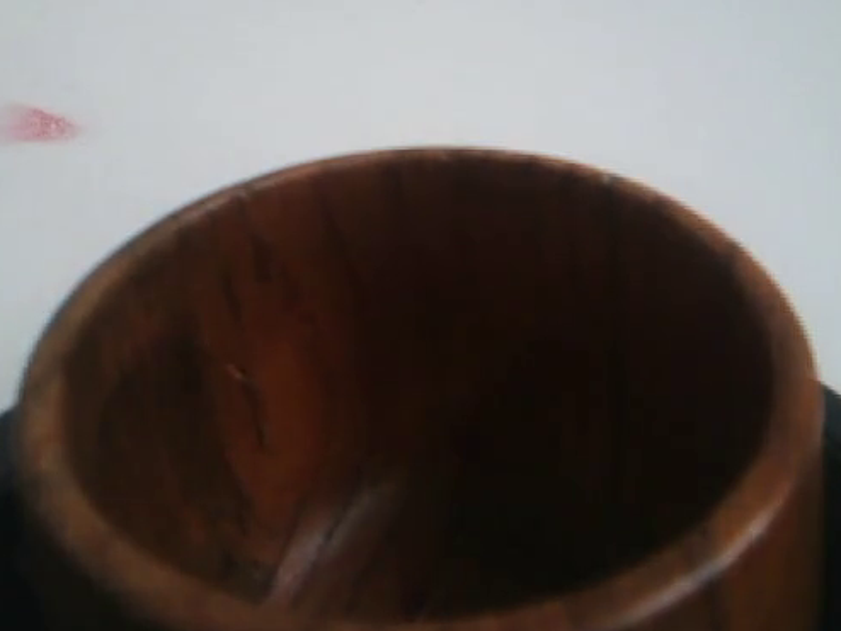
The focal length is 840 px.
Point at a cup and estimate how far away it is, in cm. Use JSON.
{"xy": [426, 386], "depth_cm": 12.2}
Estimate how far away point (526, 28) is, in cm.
26.9
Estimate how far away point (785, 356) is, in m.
0.081
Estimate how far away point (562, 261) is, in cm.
11.2
